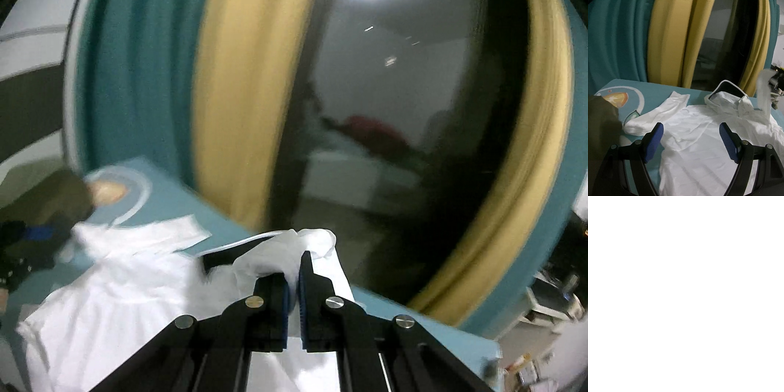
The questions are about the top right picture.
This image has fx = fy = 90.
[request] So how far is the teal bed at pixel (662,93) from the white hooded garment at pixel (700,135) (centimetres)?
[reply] 24.0cm
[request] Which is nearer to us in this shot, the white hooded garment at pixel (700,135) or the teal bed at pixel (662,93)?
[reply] the white hooded garment
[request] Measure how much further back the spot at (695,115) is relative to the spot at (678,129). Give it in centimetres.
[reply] 6.3cm
